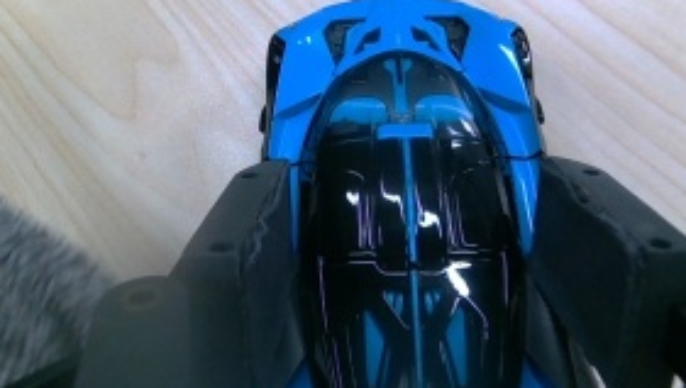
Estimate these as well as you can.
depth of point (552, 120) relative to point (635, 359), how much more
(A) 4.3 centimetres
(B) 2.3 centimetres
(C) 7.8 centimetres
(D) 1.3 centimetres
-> (C) 7.8 centimetres
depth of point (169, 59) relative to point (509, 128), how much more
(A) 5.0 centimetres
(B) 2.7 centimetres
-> (A) 5.0 centimetres
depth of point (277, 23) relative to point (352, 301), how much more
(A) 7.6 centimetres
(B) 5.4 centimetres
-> (A) 7.6 centimetres
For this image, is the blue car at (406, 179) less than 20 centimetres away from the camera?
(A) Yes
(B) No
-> (A) Yes
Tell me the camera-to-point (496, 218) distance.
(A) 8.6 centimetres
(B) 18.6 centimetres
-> (A) 8.6 centimetres
